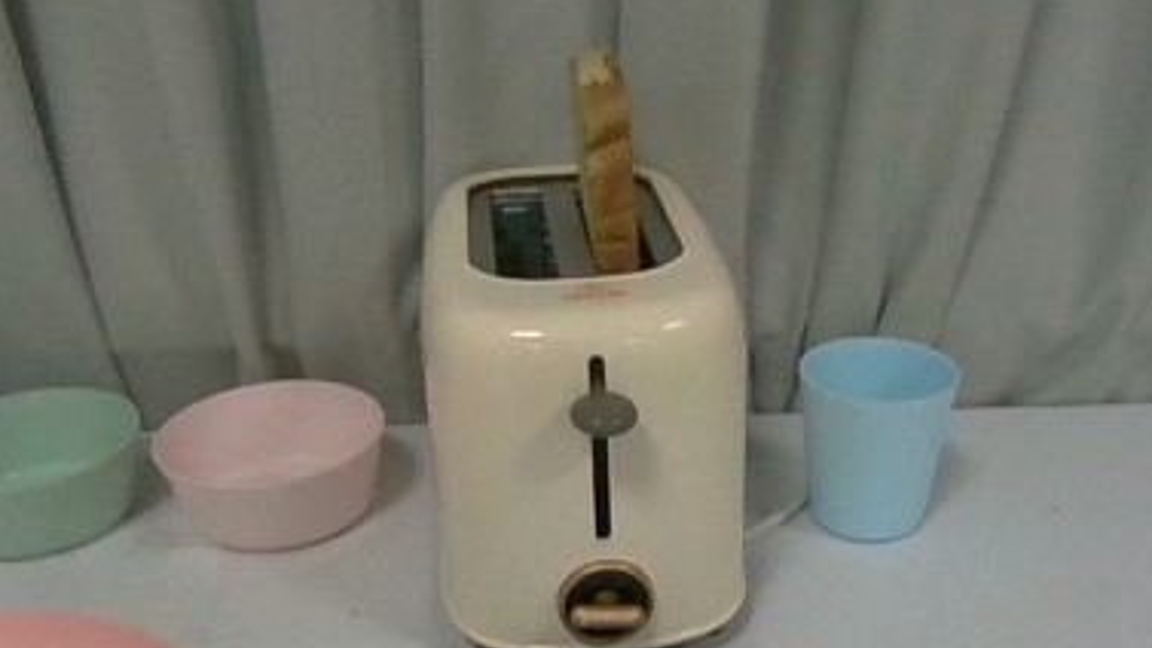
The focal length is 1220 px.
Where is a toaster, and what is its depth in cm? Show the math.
Pixel: (588, 392)
Endpoints: (429, 417), (743, 402)
Span in the image = sqrt((743 - 429)^2 + (417 - 402)^2) = 314 px
True span: about 12.5 cm
Depth = focal length * true span / span in the image = 1220 * 12.5 / 314 = 48.6 cm
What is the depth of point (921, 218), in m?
0.65
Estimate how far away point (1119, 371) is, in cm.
70.9
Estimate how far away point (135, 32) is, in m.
0.59
